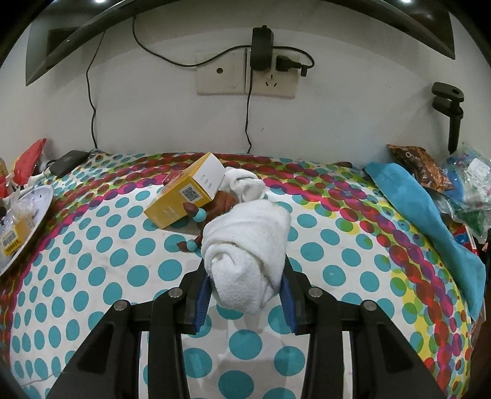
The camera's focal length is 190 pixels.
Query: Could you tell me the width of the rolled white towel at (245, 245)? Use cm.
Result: 4 cm
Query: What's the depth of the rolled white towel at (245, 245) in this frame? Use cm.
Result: 9 cm
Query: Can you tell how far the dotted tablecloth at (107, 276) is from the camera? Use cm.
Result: 14 cm
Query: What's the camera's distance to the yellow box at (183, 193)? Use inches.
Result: 6 in
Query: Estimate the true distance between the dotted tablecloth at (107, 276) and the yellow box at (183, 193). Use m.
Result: 0.12 m
